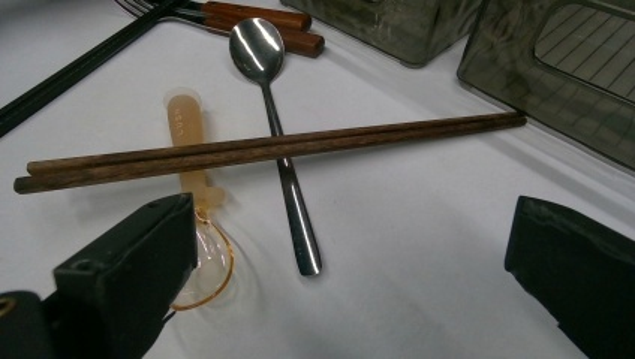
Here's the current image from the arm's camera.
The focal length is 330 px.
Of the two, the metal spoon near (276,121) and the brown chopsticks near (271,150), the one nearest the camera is the brown chopsticks.
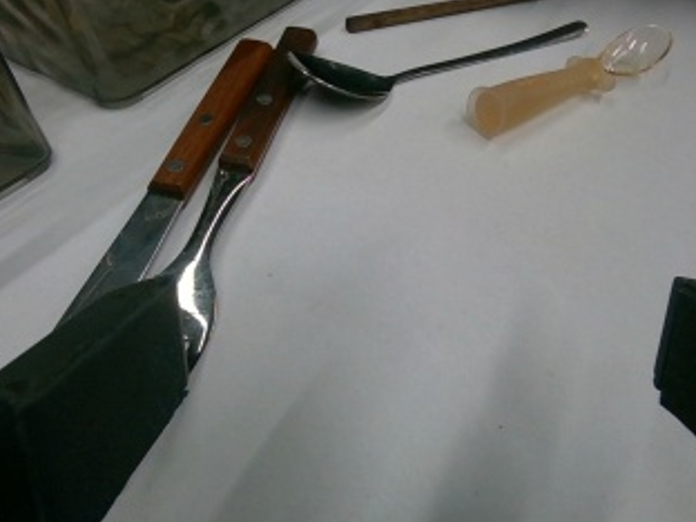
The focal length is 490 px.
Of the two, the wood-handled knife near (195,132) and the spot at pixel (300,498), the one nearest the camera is the spot at pixel (300,498).
